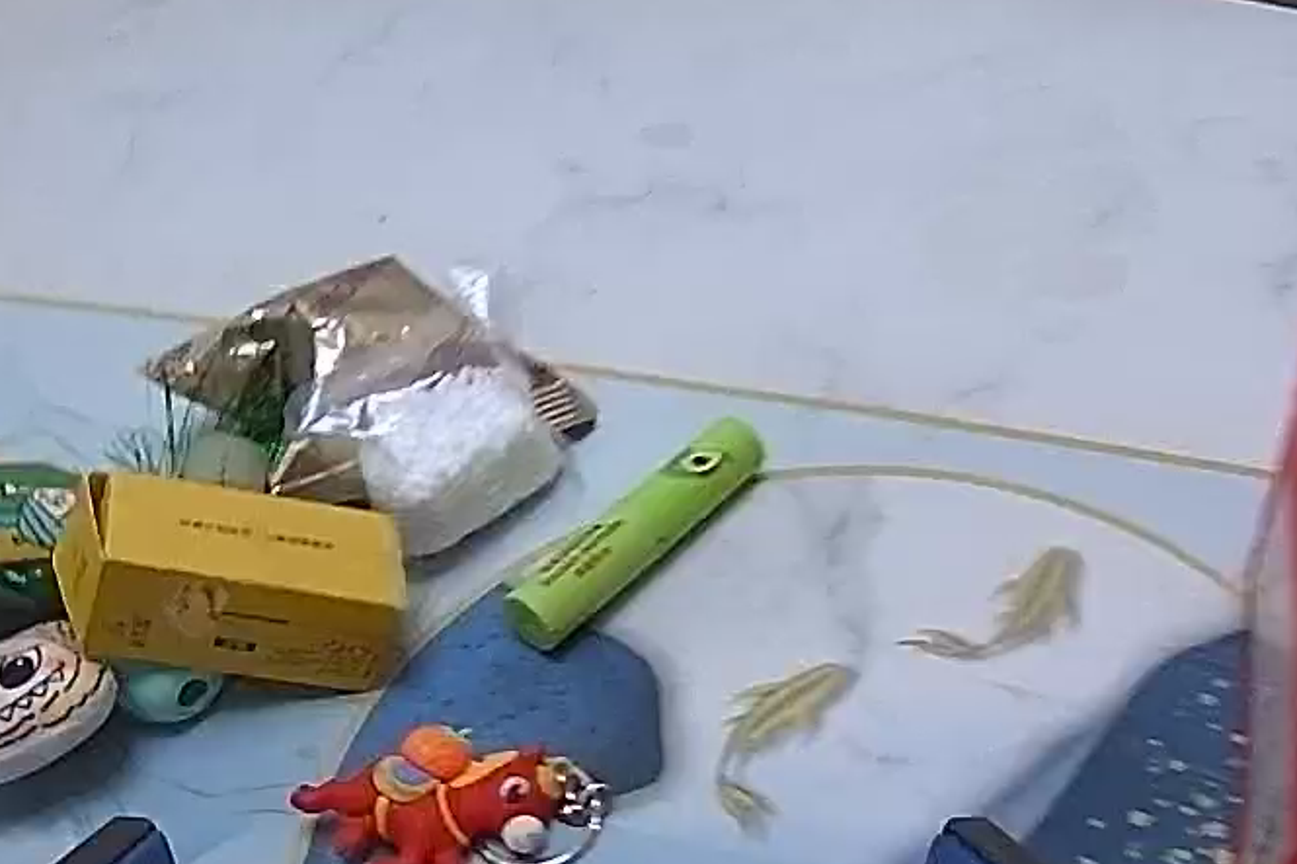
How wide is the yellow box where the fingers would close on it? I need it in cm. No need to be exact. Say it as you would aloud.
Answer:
four centimetres
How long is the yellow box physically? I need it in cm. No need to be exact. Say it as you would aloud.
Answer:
eight centimetres
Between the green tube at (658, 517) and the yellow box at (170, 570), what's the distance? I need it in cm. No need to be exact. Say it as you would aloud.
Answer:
twelve centimetres
